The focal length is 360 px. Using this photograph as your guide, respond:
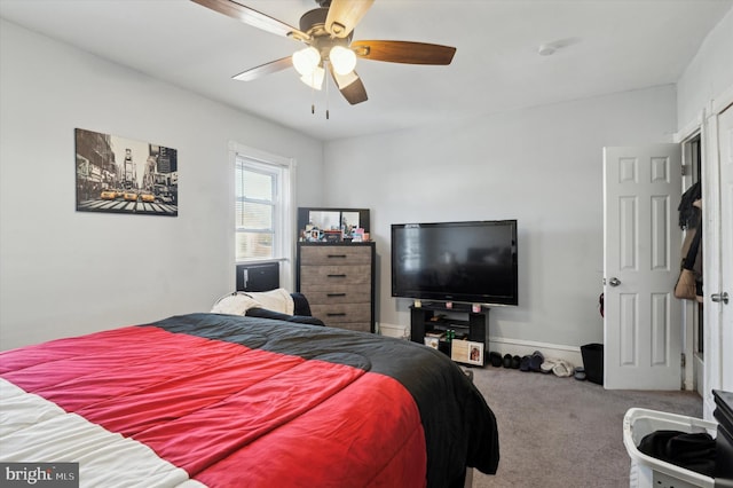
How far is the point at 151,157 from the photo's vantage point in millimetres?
2945

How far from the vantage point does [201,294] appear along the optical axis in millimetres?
3346

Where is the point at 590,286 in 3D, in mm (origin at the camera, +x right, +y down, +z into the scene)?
(2167, 416, 3477)

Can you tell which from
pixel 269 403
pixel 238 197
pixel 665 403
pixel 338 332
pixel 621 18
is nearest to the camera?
pixel 269 403

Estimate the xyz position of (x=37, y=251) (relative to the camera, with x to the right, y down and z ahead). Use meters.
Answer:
(-2.13, 0.05, 2.32)

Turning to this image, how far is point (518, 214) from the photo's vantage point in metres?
3.79

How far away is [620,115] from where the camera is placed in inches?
132

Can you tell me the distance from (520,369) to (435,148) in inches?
101

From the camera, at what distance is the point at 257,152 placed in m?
3.92

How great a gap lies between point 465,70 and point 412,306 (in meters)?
2.43

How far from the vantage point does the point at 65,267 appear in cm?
246

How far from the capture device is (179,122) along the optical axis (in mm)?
3170

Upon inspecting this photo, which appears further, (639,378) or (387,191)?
(387,191)

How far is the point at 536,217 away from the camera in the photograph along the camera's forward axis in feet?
12.1

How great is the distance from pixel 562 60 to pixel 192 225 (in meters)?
3.36

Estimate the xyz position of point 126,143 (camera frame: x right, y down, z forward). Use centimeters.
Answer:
(-185, -77, 278)

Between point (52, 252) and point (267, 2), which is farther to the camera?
point (52, 252)

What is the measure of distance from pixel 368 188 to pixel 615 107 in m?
2.72

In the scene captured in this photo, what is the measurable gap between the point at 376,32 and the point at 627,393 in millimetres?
3361

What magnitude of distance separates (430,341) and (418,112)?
248cm

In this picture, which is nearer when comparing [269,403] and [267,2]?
[269,403]

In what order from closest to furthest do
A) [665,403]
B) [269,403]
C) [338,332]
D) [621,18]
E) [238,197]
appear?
[269,403] → [338,332] → [621,18] → [665,403] → [238,197]

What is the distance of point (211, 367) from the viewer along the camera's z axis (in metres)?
1.37
